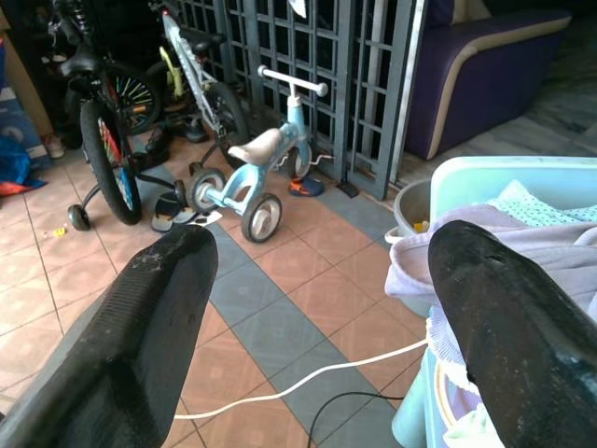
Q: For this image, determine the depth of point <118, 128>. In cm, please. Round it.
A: 134 centimeters.
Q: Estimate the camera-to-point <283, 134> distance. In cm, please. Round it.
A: 137 centimeters.
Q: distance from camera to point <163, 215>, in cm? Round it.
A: 137 centimeters.
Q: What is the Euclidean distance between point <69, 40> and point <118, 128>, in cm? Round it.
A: 31 centimeters.
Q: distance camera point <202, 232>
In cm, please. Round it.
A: 9 centimeters.
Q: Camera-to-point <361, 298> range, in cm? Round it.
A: 111 centimeters.
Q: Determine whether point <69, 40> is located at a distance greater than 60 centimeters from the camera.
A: Yep.
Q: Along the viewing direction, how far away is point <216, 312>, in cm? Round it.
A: 109 centimeters.
